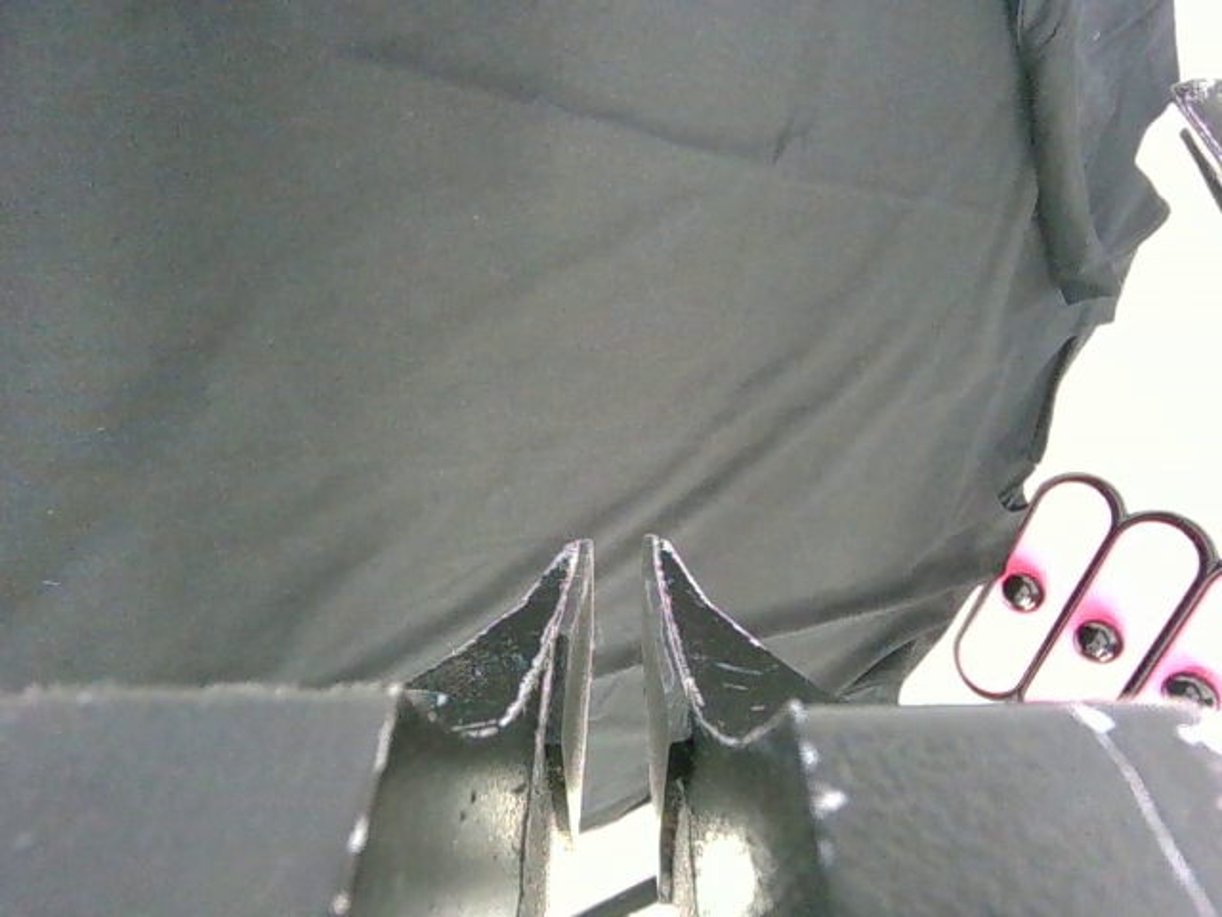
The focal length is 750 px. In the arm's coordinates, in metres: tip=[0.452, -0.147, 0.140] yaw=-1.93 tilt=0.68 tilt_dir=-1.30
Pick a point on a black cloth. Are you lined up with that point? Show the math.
Black cloth: pixel (401, 297)
Where the gripper would land if it went straight down: (402, 363)
Gap right in the image ≈ 0.003 m
Gap up in the image ≈ 0.021 m
Image right, in the arm's axes = (cos(yaw), sin(yaw)) = (cos(-1.93), sin(-1.93)) = (-0.352, -0.936)
Image up, in the arm's axes = (-sin(yaw), cos(yaw)) = (0.936, -0.352)
Move = gap right × image right + gap up × image up = 0.003 × (-0.352, -0.936) + 0.021 × (0.936, -0.352) = (0.019, -0.010) m
Goal = tip + move = (0.452, -0.147) + (0.019, -0.010) = (0.471, -0.157) m
Distance to move = √(0.019² + (-0.010)²) = 0.021 m
Lined up (within 0.02 m)? 0.021 ≥ 0.02, so no
